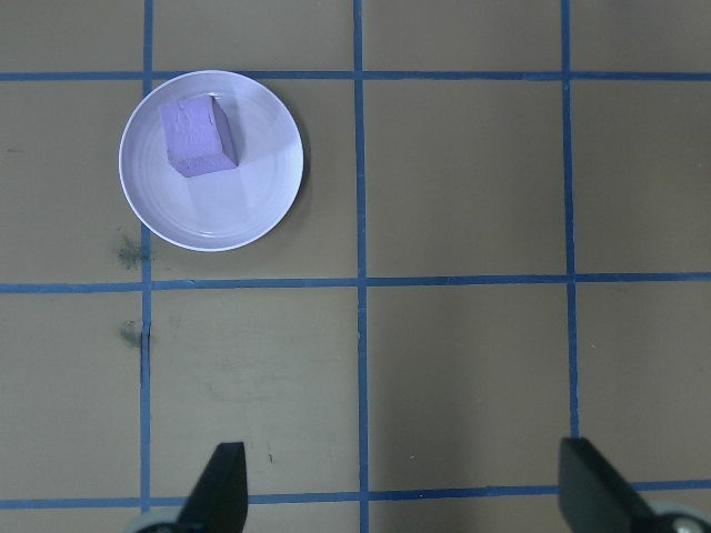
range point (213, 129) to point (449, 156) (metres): 0.26
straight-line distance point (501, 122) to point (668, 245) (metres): 0.24
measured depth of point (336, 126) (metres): 0.59
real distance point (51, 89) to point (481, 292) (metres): 0.54
